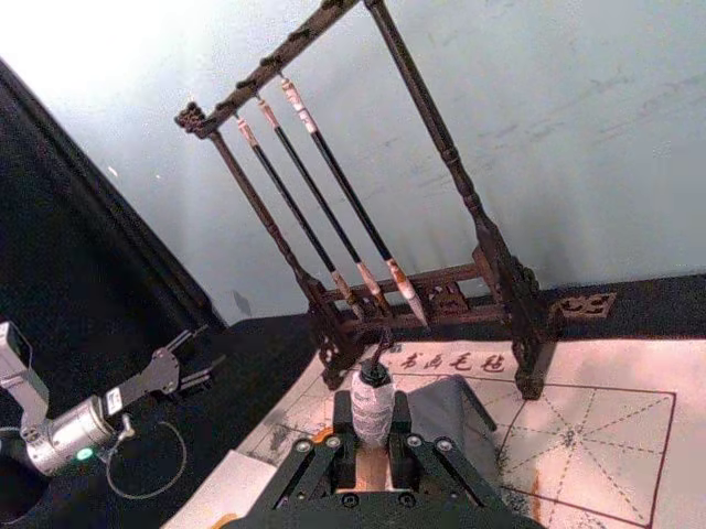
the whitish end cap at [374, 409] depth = 0.132 m.
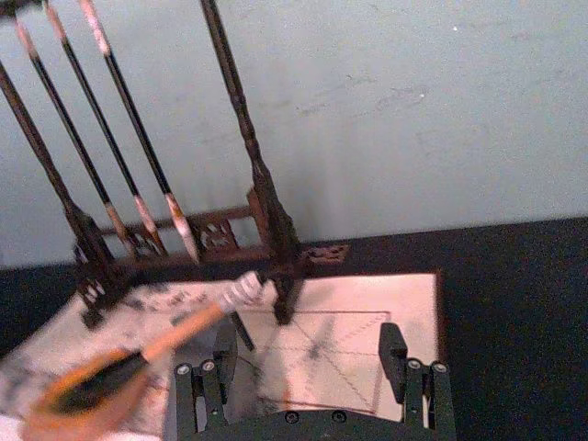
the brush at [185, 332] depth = 0.264 m.
